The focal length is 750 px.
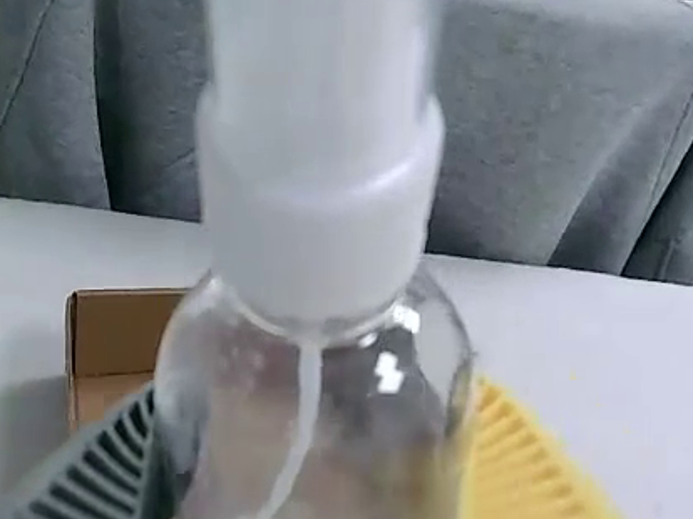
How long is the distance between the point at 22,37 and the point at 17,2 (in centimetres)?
2.2

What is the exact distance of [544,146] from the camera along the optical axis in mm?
542

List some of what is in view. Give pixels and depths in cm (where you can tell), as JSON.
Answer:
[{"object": "box", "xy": [111, 335], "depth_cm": 37.6}, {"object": "clear bottle", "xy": [308, 503]}]

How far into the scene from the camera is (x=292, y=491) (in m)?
0.095

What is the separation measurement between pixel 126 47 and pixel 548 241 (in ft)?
1.092

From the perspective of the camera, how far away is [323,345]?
0.091 meters

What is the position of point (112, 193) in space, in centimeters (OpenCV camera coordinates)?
(-17.1, -4.8, 54.1)

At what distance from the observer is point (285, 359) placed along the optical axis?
0.298 feet

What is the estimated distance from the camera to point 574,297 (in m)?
0.515

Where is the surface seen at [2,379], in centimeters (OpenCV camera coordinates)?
(-16.9, 5.9, 36.4)

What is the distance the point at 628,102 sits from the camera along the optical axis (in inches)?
20.81

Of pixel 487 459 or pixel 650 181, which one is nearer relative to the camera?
pixel 487 459

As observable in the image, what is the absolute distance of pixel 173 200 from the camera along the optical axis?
0.543 meters

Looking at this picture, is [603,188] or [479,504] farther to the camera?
[603,188]

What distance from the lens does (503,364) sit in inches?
17.55

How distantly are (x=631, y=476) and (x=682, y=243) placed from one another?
0.869 feet

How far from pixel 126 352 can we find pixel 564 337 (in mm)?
264
